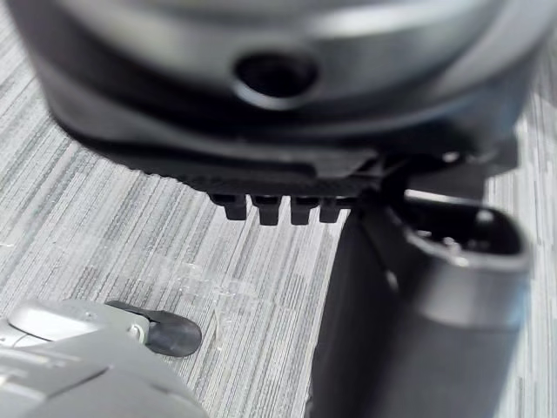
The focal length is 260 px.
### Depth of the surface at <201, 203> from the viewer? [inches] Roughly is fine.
Approximately 23 inches

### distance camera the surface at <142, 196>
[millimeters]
Approximately 550 millimeters

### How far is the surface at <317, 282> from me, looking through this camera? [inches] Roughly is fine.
Approximately 25 inches

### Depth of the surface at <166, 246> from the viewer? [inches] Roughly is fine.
Approximately 22 inches

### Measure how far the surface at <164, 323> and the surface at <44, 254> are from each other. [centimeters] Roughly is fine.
Approximately 26 centimeters

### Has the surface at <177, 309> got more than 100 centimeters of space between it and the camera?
No

